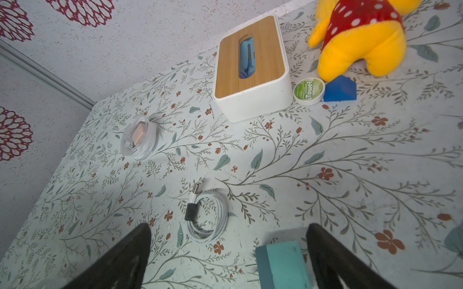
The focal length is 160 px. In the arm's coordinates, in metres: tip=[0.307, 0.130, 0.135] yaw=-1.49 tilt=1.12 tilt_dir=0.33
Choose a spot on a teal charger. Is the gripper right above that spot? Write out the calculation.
Teal charger: at (283, 265)
Where the gripper would land: (272, 245)
Offset right in the image ~ 0.008 m
Offset up in the image ~ -0.015 m
Image right, in the arm's axes = (cos(yaw), sin(yaw)) = (cos(-1.49), sin(-1.49)) = (0.081, -0.997)
Image up, in the arm's axes = (-sin(yaw), cos(yaw)) = (0.997, 0.081)
Move = offset right * image right + offset up * image up = 0.008 * (0.081, -0.997) + (-0.015) * (0.997, 0.081) = (-0.014, -0.009) m
New position = tip + move = (0.307, 0.130) + (-0.014, -0.009) = (0.293, 0.121) m
Distance to move = sqrt((-0.014)**2 + (-0.009)**2) = 0.017 m
Lined up (within 0.02 m)? 0.017 < 0.02, so yes
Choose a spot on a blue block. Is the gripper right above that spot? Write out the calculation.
Blue block: at (339, 89)
Where the gripper would land: (272, 245)
Offset right in the image ~ 0.119 m
Offset up in the image ~ 0.178 m
Image right, in the arm's axes = (cos(yaw), sin(yaw)) = (cos(-1.49), sin(-1.49)) = (0.081, -0.997)
Image up, in the arm's axes = (-sin(yaw), cos(yaw)) = (0.997, 0.081)
Move = offset right * image right + offset up * image up = 0.119 * (0.081, -0.997) + 0.178 * (0.997, 0.081) = (0.187, -0.104) m
New position = tip + move = (0.307, 0.130) + (0.187, -0.104) = (0.494, 0.026) m
Distance to move = sqrt(0.187**2 + (-0.104)**2) = 0.214 m
Lined up (within 0.02 m)? 0.214 >= 0.02, so no
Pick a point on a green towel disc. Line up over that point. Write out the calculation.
Green towel disc: at (309, 89)
Where the gripper would land: (272, 245)
Offset right in the image ~ 0.083 m
Offset up in the image ~ 0.196 m
Image right, in the arm's axes = (cos(yaw), sin(yaw)) = (cos(-1.49), sin(-1.49)) = (0.081, -0.997)
Image up, in the arm's axes = (-sin(yaw), cos(yaw)) = (0.997, 0.081)
Move = offset right * image right + offset up * image up = 0.083 * (0.081, -0.997) + 0.196 * (0.997, 0.081) = (0.202, -0.067) m
New position = tip + move = (0.307, 0.130) + (0.202, -0.067) = (0.509, 0.063) m
Distance to move = sqrt(0.202**2 + (-0.067)**2) = 0.213 m
Already lined up (within 0.02 m)? 0.213 >= 0.02, so no
